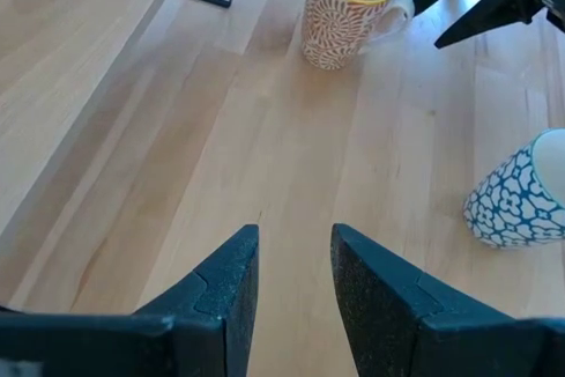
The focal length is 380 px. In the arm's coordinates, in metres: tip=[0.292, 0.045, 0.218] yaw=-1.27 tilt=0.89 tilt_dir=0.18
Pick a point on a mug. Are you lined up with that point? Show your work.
Mug: pixel (549, 198)
Spot straight below the gripper: (232, 336)
Error right in the image ≈ 0.226 m
Error up in the image ≈ 0.085 m
Image right, in the arm's axes = (cos(yaw), sin(yaw)) = (cos(-1.27), sin(-1.27)) = (0.296, -0.955)
Image up, in the arm's axes = (-sin(yaw), cos(yaw)) = (0.955, 0.296)
Move = error right × image right + error up × image up = 0.226 × (0.296, -0.955) + 0.085 × (0.955, 0.296) = (0.148, -0.191) m
Goal = tip + move = (0.292, 0.045) + (0.148, -0.191) = (0.440, -0.146) m
Length of the move = √(0.148² + (-0.191)²) = 0.242 m
Lined up (within 0.02 m)? 0.242 ≥ 0.02, so no
